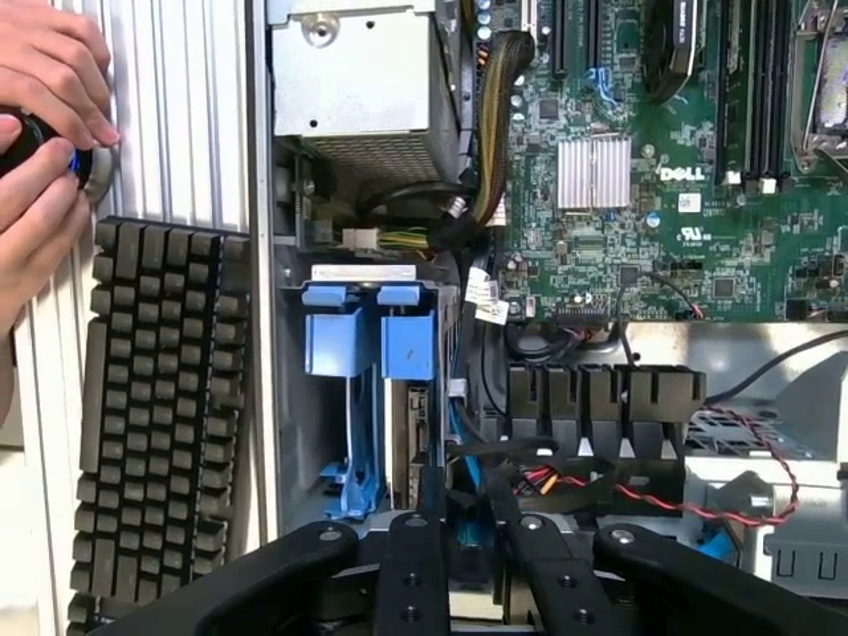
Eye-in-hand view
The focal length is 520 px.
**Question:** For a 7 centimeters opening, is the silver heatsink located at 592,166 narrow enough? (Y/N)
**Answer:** Y

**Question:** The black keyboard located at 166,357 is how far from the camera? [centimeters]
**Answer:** Around 37.1 centimeters

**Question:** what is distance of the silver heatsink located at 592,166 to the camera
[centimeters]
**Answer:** Around 32.6 centimeters

